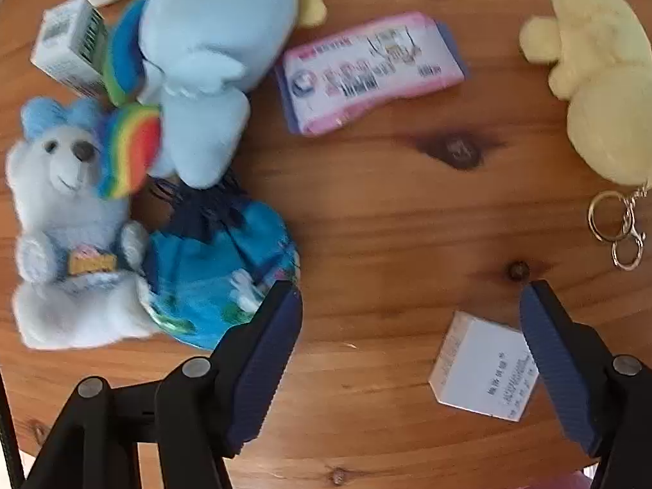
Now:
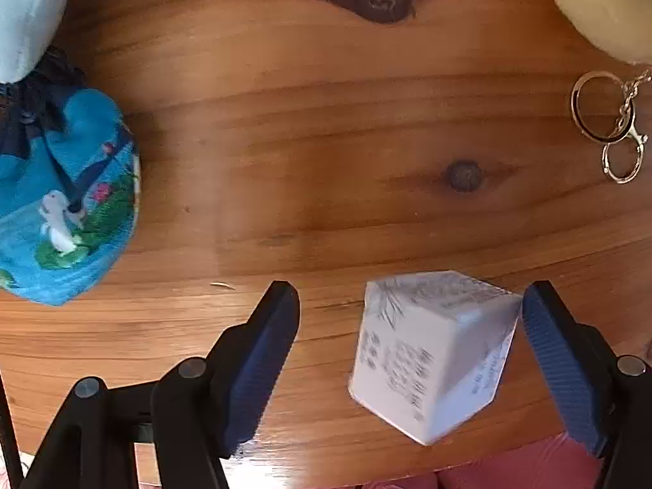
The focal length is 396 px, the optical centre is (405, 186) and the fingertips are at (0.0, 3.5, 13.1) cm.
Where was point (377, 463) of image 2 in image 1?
[444, 487]
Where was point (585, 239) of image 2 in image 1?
[604, 311]
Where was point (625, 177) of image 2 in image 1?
[630, 265]
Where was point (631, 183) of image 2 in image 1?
[636, 269]
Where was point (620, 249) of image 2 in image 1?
[631, 317]
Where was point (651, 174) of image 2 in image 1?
out of view
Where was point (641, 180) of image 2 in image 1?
[643, 266]
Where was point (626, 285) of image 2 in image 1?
[638, 343]
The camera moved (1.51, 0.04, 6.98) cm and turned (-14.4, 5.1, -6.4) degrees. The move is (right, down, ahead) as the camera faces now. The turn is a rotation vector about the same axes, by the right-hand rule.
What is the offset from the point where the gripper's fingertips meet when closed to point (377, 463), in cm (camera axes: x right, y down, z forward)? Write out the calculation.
Match in image 1: (444, 487)
Lens distortion: too large to triangulate
Depth by eye: about 14.1 cm
Right of the camera: about -1.2 cm
Down from the camera: about 12.0 cm
From the fingertips = (right, down, depth) - fingertips = (-1.2, 12.0, 14.1) - (0.0, 3.5, 13.1) = (-1.2, 8.5, 1.0) cm
Between the fingers? no
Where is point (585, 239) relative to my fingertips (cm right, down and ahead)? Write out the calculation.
Match in image 1: (604, 311)
Lens distortion: too large to triangulate
Depth by eye: about 13.6 cm
Right of the camera: about 6.7 cm
Down from the camera: about 2.0 cm
From the fingertips = (right, down, depth) - fingertips = (6.7, 2.0, 13.6) - (0.0, 3.5, 13.1) = (6.7, -1.5, 0.5) cm
Between the fingers? no
